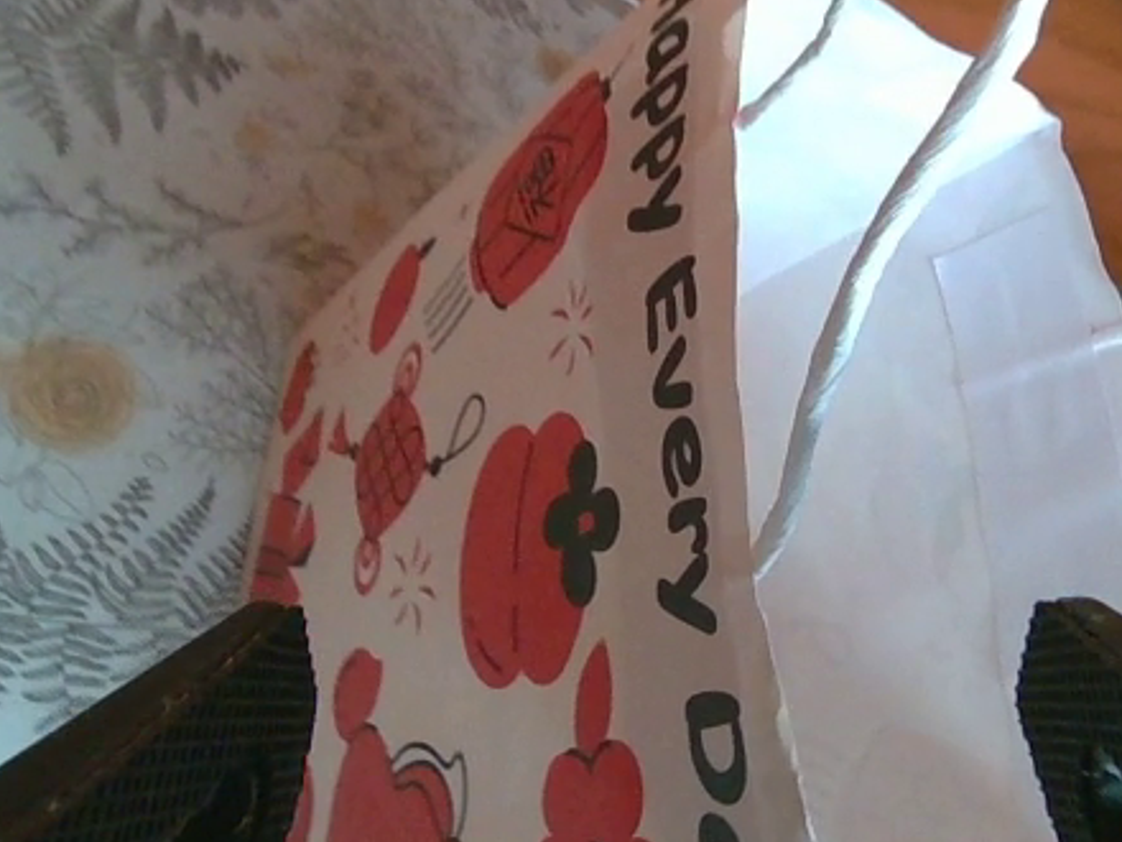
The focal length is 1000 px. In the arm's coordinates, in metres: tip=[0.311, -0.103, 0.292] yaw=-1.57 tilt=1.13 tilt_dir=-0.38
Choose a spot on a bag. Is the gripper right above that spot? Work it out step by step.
Bag: pixel (600, 537)
Spot straight below the gripper: (61, 805)
Offset right in the image ≈ 0.039 m
Offset up in the image ≈ 0.036 m
Image right, in the arm's axes = (cos(yaw), sin(yaw)) = (cos(-1.57), sin(-1.57)) = (0.001, -1.000)
Image up, in the arm's axes = (-sin(yaw), cos(yaw)) = (1.000, 0.001)
Move = offset right × image right + offset up × image up = 0.039 × (0.001, -1.000) + 0.036 × (1.000, 0.001) = (0.036, -0.039) m
Target = tip + move = (0.311, -0.103) + (0.036, -0.039) = (0.347, -0.142) m
Distance to move = √(0.036² + (-0.039)²) = 0.053 m
Lined up (within 0.02 m)? 0.053 ≥ 0.02, so no
